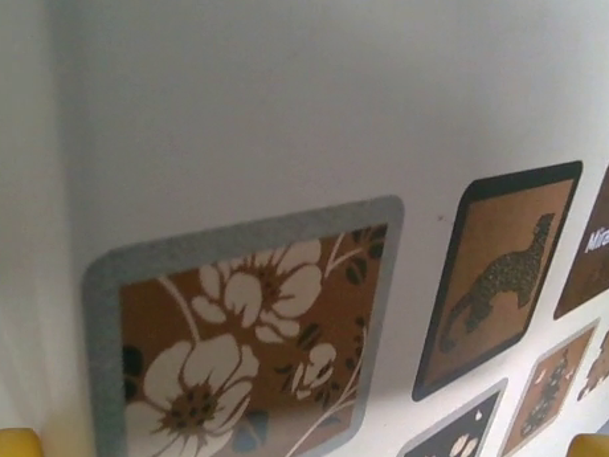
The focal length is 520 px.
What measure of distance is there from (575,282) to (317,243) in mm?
95

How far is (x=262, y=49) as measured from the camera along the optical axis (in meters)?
0.06

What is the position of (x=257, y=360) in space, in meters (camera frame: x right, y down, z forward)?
(-0.007, 0.020, 0.077)

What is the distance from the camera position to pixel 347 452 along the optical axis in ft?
0.32

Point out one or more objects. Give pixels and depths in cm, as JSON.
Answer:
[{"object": "tiled lid", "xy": [282, 211], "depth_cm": 7.1}]

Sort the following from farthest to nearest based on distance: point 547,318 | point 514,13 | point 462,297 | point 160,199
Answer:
1. point 547,318
2. point 462,297
3. point 514,13
4. point 160,199

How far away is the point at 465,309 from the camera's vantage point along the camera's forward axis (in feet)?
0.35

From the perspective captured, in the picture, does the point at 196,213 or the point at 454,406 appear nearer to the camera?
the point at 196,213

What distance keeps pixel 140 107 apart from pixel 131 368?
32 millimetres

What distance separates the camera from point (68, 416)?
7.1 cm

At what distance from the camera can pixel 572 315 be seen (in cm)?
14.8

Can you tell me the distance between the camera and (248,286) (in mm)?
72

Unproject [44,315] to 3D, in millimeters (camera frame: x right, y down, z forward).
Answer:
(-35, 12, 69)

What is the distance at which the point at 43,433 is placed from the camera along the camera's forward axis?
0.281 feet

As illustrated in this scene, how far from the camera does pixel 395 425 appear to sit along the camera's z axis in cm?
10.6

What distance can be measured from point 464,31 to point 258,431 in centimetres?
6.9

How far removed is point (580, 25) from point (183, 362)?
0.09 metres
